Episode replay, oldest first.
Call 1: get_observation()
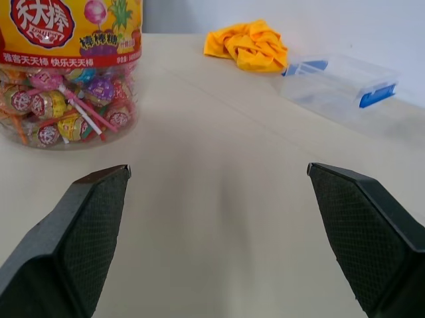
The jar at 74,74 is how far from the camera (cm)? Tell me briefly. Maybe 22.0 centimeters.
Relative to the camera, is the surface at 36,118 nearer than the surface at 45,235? Nope
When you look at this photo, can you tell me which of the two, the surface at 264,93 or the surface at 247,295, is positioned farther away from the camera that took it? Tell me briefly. Looks like the surface at 264,93.
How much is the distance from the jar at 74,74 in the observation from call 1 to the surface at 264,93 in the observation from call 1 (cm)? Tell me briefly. Roughly 34.1 centimeters in a straight line.
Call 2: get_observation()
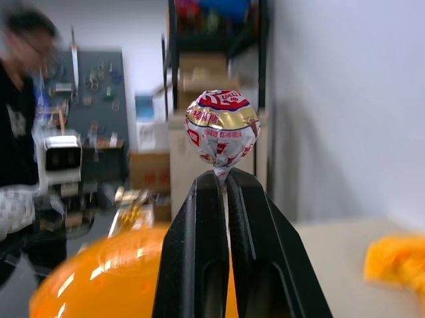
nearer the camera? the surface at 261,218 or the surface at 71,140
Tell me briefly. That would be the surface at 261,218.
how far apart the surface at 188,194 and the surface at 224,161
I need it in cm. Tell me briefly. About 2.0 centimeters, straight-line.
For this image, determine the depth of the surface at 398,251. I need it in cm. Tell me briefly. Its depth is about 50.0 centimeters.
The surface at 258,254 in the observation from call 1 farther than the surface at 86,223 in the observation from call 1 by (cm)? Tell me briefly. The surface at 258,254 in the observation from call 1 is 11.7 centimeters farther back.
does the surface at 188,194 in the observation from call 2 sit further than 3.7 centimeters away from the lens Yep
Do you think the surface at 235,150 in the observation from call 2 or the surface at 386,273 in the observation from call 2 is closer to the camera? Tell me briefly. The surface at 235,150 in the observation from call 2, I think.
